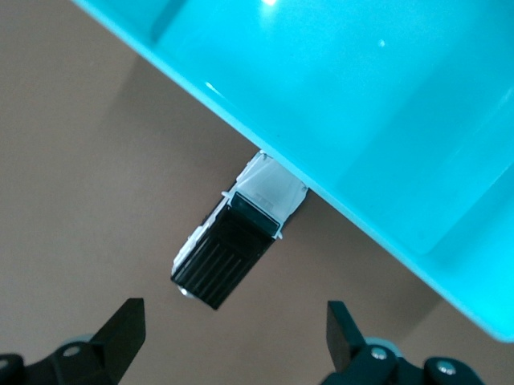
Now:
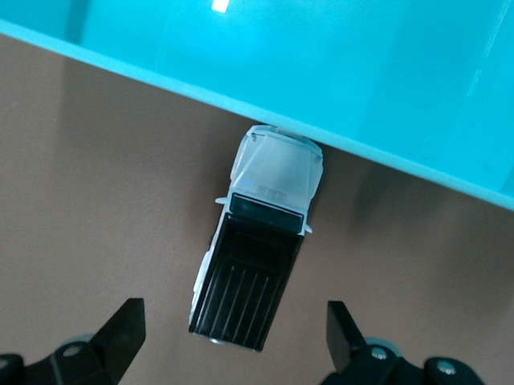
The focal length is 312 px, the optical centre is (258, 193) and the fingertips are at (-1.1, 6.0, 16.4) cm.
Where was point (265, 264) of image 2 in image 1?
[242, 249]
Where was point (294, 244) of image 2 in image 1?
[266, 242]
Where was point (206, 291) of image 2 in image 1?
[193, 254]
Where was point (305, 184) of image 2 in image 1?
[289, 203]
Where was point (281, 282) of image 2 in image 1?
[248, 266]
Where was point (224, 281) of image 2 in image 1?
[208, 252]
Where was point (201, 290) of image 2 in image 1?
[189, 252]
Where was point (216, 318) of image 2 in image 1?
[193, 276]
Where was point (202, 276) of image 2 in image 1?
[191, 243]
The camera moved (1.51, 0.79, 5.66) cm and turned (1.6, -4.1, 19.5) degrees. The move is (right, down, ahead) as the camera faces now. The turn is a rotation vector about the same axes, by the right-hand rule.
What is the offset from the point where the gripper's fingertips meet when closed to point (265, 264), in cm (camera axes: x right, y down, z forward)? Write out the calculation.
Same point in image 1: (242, 249)
Lens distortion: small
Corrected for the turn = (242, 249) rotated by (-1.6, 4.1, -19.5) degrees = (285, 256)
Disparity in x = 285 - 265 = 20 px
Pixels from centre = 285 - 258 = 27 px
Depth = (focal length * move right - pixels from centre * move ahead) / disparity = (312 * 1.51 - 27 * 5.66) / 20 = (471.12 - 152.82) / 20 = 318.3 / 20 = 15.9 cm
Right of the camera = (x - centre x) * depth / focal length = (265 - 258) * 15.9 / 312 = 0.4 cm
Down from the camera = (y - centre y) * depth / focal length = (264 - 193) * 15.9 / 312 = 3.6 cm
Offset = (right, down, depth) - fingertips = (0.4, 3.6, 15.9) - (-1.1, 6.0, 16.4) = (1.5, -2.4, -0.5) cm
Between the fingers? no
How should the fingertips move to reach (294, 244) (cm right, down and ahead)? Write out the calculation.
Same point in image 1: (266, 242)
Lens distortion: small, but the point shifts too little to triangulate reliably
Depth ≈ 16.4 cm
Right of the camera = (x - centre x) * depth / focal length = (294 - 258) * 16.4 / 312 = 1.9 cm
Down from the camera = (y - centre y) * depth / focal length = (244 - 193) * 16.4 / 312 = 2.7 cm
Offset = (right, down, depth) - fingertips = (1.9, 2.7, 16.4) - (-1.1, 6.0, 16.4) = (3.0, -3.3, 0.0) cm
Between the fingers? no
